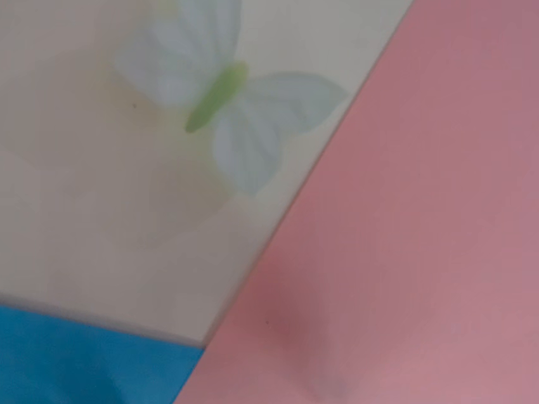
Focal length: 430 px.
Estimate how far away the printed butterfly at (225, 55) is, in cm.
8.3
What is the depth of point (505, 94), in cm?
10.5
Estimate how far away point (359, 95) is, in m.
0.10
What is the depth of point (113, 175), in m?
0.09
